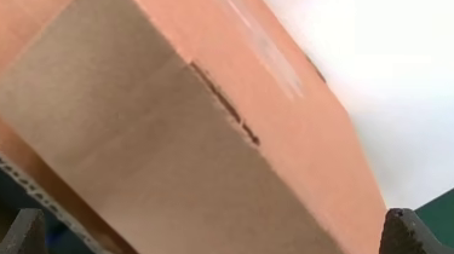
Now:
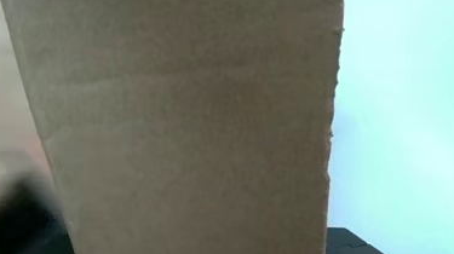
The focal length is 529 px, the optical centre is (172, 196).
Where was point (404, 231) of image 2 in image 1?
[398, 29]
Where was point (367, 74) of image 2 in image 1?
out of view
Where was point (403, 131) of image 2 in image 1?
out of view
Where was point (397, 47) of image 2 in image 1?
out of view
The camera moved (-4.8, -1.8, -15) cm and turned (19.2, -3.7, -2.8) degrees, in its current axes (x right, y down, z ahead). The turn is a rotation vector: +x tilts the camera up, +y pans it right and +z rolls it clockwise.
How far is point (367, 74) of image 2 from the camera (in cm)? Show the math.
Same point in image 1: out of view, so can't triangulate
Depth by eye ~ 46.7 cm
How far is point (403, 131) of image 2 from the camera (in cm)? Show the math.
Same point in image 1: out of view, so can't triangulate
Depth by eye ~ 47.8 cm
